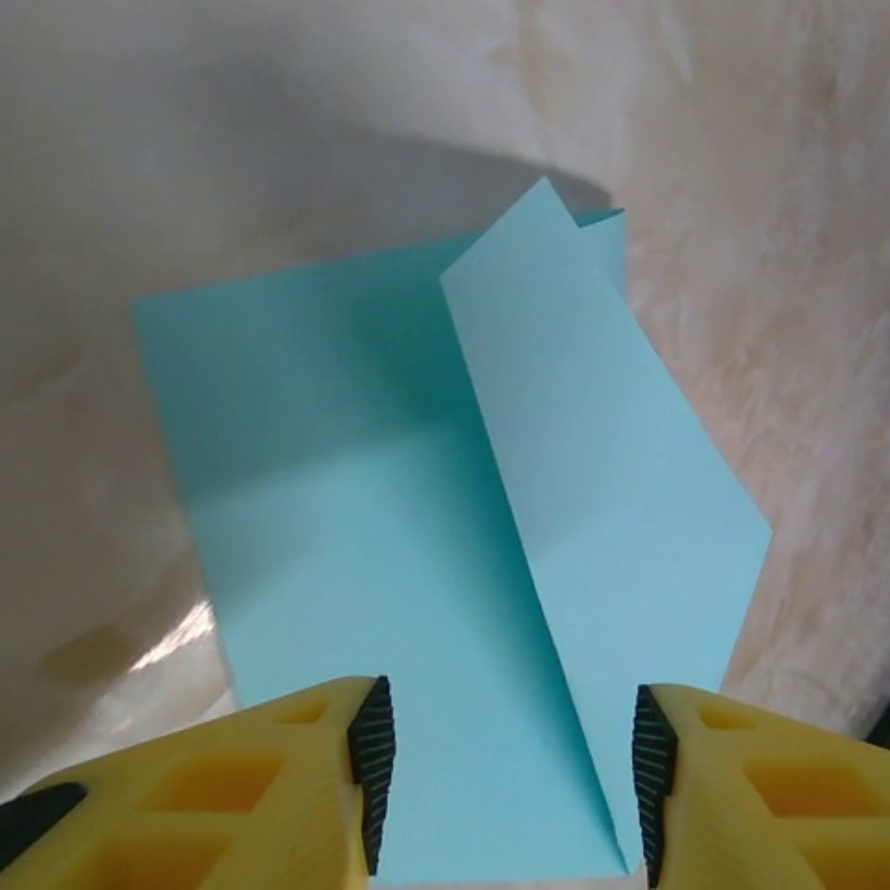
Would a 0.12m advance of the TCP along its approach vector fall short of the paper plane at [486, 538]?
No.
